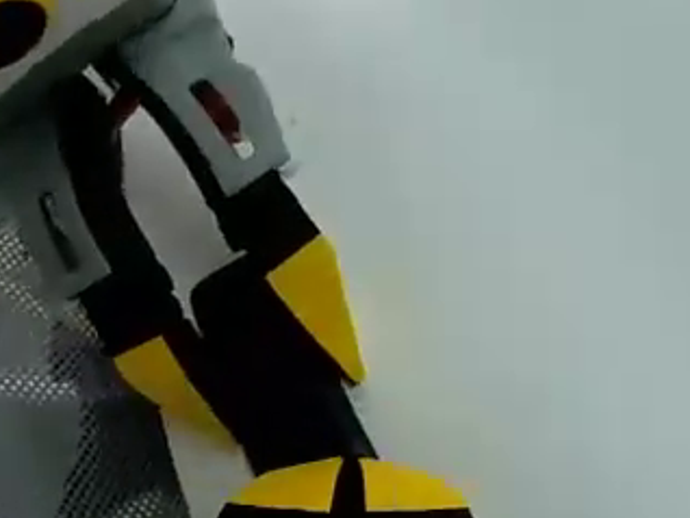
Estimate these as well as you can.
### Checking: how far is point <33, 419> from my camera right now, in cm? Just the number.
16.7

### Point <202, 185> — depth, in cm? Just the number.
12.6

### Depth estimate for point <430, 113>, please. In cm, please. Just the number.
19.3

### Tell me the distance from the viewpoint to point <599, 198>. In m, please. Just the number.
0.158

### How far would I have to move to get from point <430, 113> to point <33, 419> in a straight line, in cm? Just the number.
23.1

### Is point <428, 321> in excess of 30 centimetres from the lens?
Nope.

